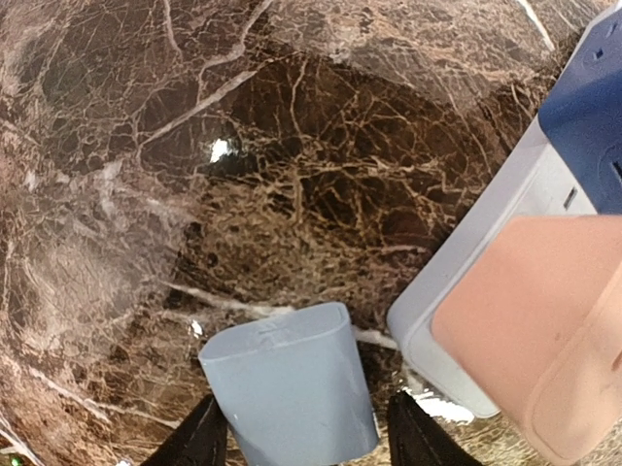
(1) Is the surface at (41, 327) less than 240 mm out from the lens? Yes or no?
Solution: Yes
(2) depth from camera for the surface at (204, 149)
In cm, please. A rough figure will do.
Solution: 10 cm
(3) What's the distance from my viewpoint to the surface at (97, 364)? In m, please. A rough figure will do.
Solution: 0.11 m
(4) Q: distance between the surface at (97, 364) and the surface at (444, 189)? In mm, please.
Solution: 143 mm
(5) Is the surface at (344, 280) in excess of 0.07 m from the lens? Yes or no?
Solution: Yes
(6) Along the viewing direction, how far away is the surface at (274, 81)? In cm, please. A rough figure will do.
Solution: 10 cm
